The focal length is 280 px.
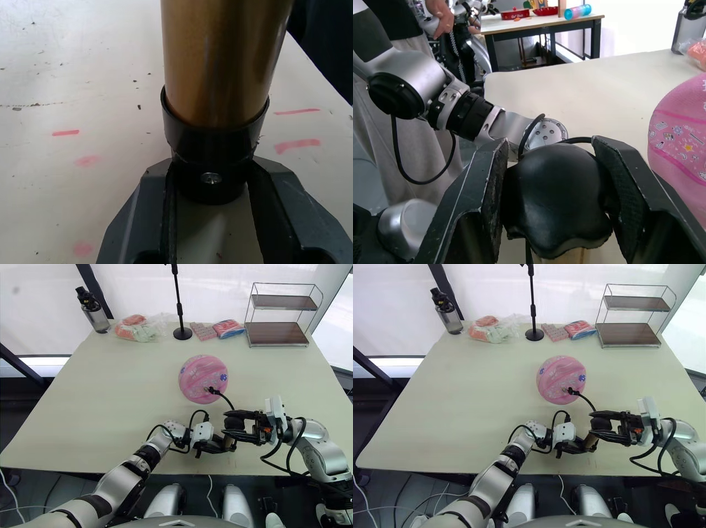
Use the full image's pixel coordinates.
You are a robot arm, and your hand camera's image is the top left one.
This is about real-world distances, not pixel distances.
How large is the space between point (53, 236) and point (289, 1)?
94mm

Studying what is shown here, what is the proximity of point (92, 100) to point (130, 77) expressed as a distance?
0.03 metres

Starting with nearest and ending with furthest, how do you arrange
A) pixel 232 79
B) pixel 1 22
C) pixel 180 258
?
pixel 232 79, pixel 180 258, pixel 1 22

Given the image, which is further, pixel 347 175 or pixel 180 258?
pixel 347 175

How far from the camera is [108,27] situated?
0.625 feet

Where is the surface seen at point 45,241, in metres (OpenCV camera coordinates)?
(-0.042, 0.035, 0.089)

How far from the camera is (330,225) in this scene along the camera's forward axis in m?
0.06

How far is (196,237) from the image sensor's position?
0.09 m

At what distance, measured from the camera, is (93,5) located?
0.21 meters

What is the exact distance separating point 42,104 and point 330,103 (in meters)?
0.15

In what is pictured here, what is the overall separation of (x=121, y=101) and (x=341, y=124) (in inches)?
4.31

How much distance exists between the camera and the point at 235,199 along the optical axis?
100mm

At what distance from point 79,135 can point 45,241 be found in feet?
0.16

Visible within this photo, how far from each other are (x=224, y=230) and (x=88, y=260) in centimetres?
4.5

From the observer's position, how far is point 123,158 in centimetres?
11.3

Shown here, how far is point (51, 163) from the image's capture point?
112mm

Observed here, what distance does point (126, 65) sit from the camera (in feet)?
0.53

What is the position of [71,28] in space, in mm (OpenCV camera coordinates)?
(-70, -70, 188)

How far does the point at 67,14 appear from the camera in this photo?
200 millimetres

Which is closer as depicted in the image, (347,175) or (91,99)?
(347,175)

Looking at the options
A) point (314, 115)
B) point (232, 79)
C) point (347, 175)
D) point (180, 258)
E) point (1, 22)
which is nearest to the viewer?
point (232, 79)

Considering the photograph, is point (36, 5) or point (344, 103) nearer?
point (344, 103)

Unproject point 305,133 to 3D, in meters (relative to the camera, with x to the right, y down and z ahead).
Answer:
(0.061, 0.001, 0.127)
